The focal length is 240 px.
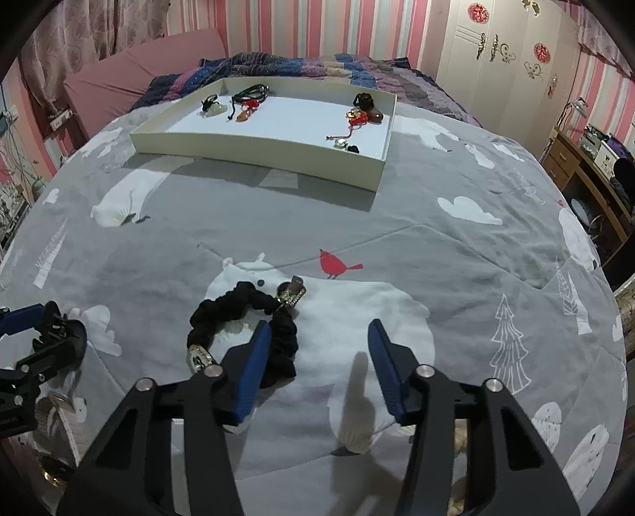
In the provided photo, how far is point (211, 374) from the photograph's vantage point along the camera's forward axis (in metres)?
0.070

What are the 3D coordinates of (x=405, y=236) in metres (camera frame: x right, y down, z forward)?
(0.069, -0.019, 0.185)

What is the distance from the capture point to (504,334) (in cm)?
13.8

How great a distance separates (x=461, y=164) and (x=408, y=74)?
6.699ft

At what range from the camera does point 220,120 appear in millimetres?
295

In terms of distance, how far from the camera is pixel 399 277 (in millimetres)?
163

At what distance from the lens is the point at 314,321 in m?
0.143

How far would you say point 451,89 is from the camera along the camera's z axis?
1.576 m

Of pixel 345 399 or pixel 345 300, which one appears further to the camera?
pixel 345 300

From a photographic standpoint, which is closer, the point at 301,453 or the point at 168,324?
the point at 301,453

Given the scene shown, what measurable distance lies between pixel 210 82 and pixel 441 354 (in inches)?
70.01

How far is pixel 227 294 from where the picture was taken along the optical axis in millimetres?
136

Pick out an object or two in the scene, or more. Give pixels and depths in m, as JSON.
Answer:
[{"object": "white tray", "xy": [254, 149], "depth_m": 0.210}, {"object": "black scrunchie", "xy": [242, 318], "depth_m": 0.141}]

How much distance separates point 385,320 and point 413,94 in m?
1.420

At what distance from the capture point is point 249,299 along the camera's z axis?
13.6cm

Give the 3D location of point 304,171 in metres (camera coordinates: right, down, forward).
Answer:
(-0.012, -0.083, 0.217)

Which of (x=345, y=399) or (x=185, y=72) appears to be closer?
(x=345, y=399)

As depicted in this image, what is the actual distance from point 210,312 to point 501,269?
228 millimetres
